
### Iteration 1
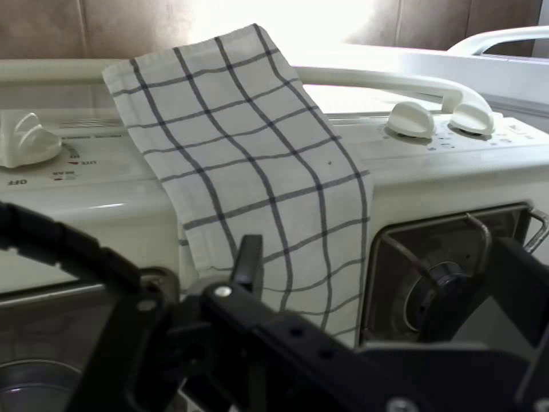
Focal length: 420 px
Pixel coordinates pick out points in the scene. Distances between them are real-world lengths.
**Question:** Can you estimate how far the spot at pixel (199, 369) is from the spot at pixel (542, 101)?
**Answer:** around 556 millimeters

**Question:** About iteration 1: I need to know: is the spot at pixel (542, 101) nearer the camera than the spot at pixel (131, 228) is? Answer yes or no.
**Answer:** no

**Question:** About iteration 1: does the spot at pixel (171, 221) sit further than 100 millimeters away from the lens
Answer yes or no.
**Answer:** yes


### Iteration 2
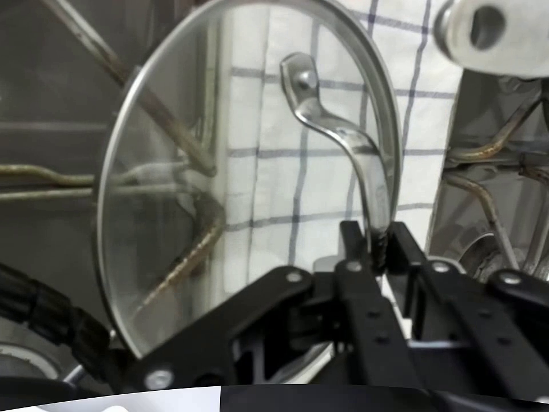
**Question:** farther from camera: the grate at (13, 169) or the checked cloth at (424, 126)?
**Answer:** the checked cloth

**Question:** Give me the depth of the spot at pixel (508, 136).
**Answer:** around 270 millimeters

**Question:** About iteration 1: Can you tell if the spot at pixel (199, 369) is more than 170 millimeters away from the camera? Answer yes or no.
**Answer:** no

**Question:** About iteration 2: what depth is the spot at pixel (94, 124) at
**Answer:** around 194 millimeters


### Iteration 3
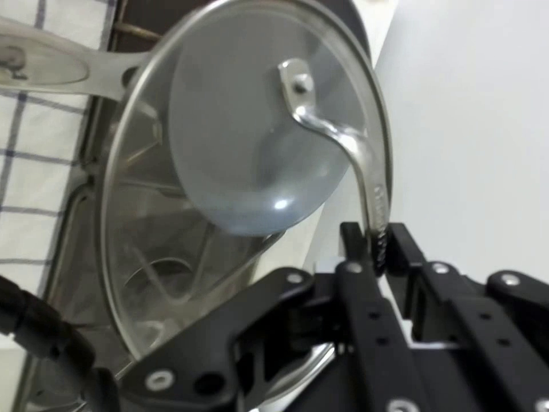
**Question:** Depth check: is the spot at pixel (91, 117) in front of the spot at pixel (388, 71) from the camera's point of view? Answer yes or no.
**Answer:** yes

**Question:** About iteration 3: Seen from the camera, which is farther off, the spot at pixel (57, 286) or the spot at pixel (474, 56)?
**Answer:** the spot at pixel (474, 56)

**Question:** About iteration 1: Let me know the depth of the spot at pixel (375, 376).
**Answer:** around 74 millimeters


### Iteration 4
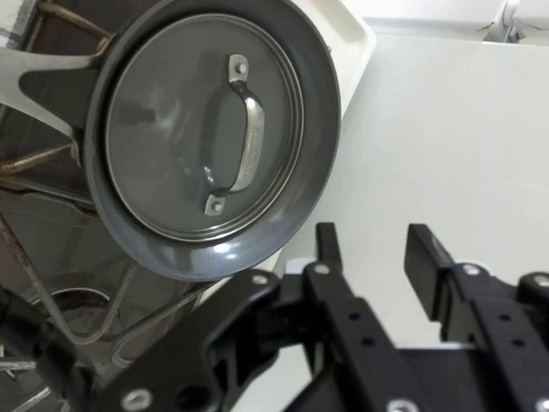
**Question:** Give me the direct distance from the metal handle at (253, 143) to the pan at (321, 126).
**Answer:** around 69 millimeters

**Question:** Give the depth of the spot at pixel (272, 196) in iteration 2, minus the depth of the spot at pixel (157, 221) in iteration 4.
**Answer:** -71 millimeters

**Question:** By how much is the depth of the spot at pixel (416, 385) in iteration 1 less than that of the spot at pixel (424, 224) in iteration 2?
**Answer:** 210 millimeters

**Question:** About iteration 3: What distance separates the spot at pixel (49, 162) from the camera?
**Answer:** around 297 millimeters

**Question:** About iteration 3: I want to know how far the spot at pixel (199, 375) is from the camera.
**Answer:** around 85 millimeters

